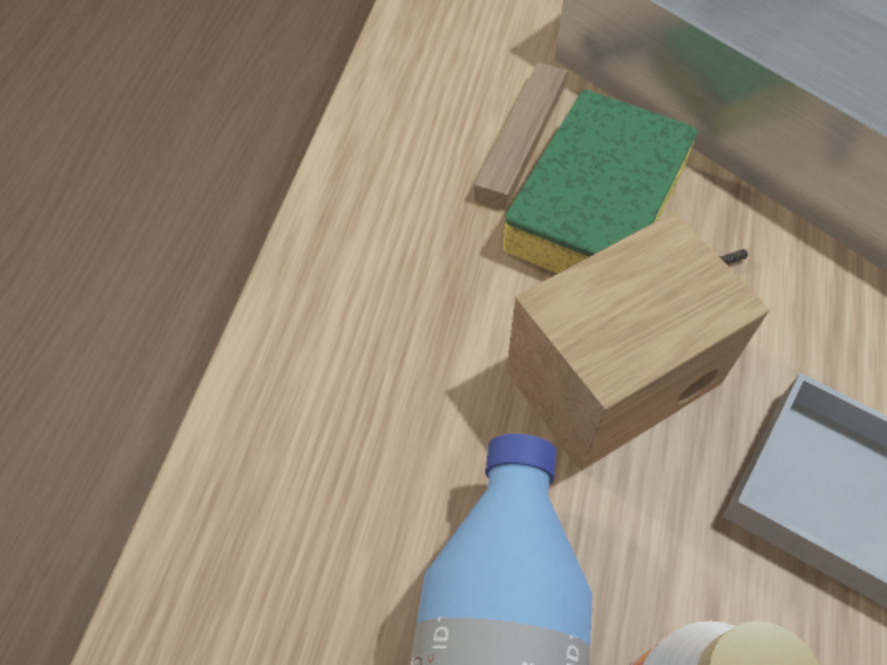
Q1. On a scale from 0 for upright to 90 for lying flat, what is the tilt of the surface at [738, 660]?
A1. About 90 deg

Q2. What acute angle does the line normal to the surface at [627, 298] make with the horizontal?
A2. About 90 deg

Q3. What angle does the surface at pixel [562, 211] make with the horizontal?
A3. About 0 deg

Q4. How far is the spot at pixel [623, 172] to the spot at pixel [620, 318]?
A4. About 127 millimeters

